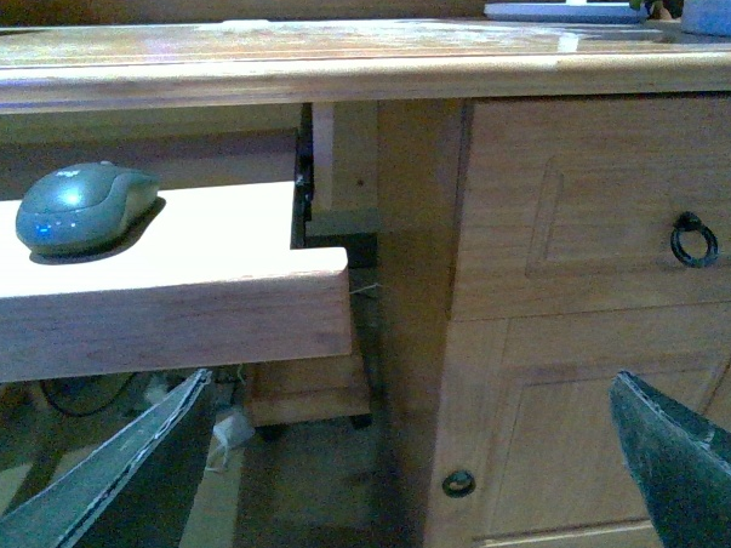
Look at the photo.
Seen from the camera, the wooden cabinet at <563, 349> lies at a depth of 18.6 in.
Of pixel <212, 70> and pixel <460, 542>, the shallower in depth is pixel <212, 70>.
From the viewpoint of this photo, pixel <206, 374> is 3.9 in away.
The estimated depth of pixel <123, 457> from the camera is 2.9 in.
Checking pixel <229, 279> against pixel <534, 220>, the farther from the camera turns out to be pixel <534, 220>.
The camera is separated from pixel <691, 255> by 16.1 in.
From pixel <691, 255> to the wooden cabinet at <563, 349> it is 5.5 in.
